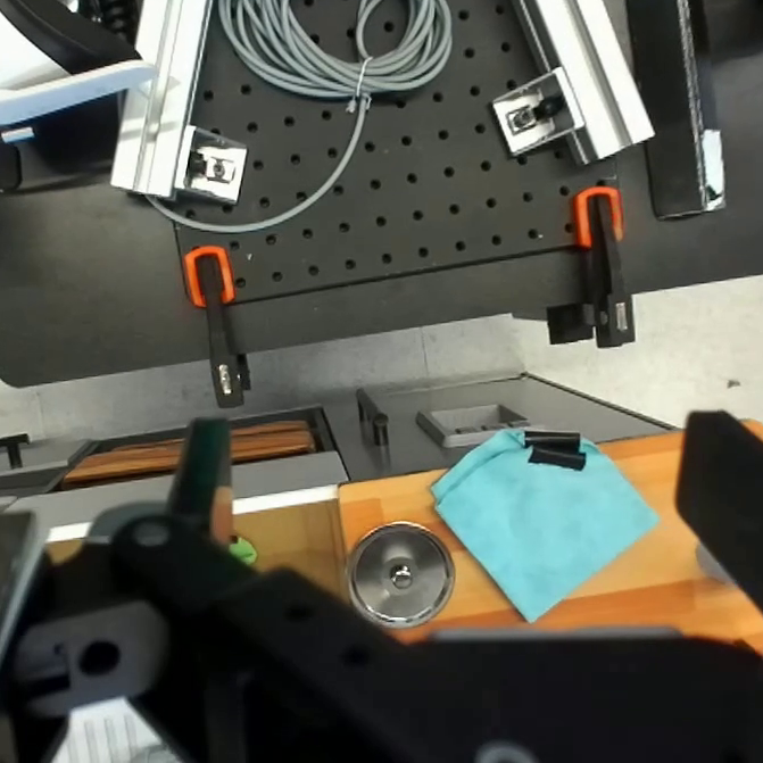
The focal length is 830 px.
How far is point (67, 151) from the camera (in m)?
0.576
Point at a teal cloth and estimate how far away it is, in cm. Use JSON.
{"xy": [542, 520], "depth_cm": 74.3}
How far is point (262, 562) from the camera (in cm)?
82.6
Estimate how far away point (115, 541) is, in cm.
11.1
